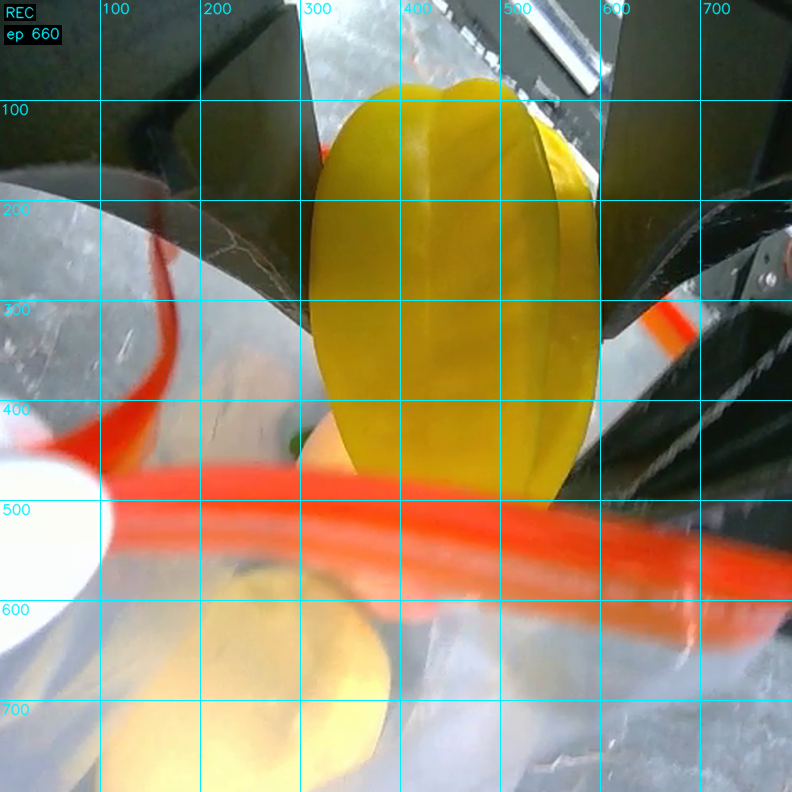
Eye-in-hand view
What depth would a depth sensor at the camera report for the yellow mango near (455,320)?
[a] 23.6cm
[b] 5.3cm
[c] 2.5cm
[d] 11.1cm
d
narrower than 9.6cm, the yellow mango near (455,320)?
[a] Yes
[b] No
a
